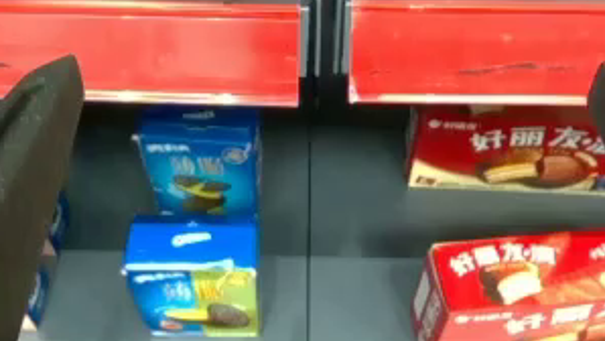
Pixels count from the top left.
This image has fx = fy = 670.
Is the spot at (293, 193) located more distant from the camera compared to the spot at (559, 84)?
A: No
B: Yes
B
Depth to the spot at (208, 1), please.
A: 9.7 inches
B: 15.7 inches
A
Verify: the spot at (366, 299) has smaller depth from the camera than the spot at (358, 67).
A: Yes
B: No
B
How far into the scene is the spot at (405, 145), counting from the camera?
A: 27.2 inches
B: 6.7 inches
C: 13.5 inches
A
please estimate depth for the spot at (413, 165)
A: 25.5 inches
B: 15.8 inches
A
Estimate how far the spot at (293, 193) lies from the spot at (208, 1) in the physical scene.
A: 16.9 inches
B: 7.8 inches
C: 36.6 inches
A
